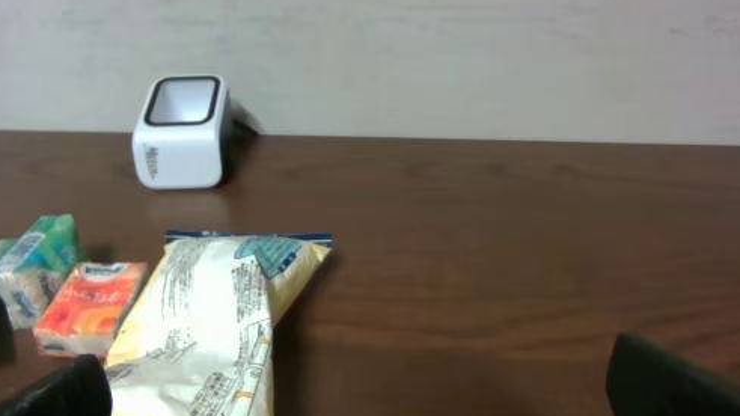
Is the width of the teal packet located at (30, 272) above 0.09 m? No
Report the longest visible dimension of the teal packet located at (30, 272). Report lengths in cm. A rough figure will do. It measures roughly 7 cm.
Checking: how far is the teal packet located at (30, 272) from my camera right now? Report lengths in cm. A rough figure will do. Looks like 32 cm.
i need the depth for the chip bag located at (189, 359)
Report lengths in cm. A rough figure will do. The chip bag located at (189, 359) sits about 26 cm away.
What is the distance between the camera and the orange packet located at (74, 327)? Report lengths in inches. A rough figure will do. It's roughly 12 in from the lens.
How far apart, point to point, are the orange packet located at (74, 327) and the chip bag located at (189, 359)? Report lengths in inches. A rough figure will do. I'd say 4 in.
